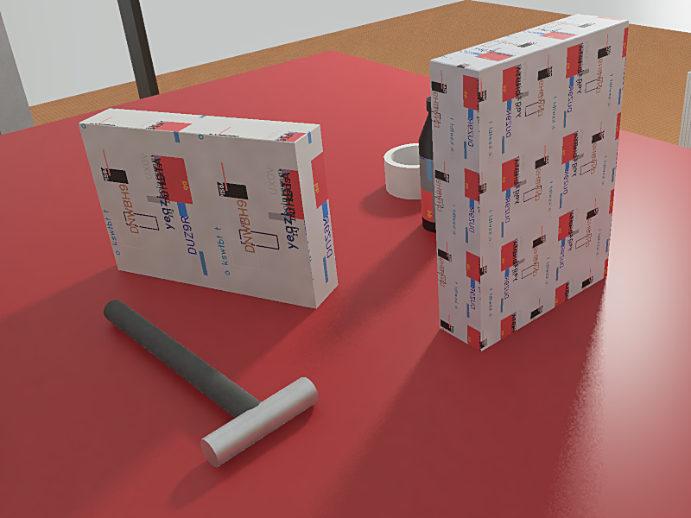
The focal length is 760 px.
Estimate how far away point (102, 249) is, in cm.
102.3
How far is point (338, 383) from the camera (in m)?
0.723
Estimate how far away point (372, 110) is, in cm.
142.9
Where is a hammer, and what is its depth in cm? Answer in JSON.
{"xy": [217, 388], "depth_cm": 69.6}
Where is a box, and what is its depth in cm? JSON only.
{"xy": [524, 172], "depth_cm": 69.2}
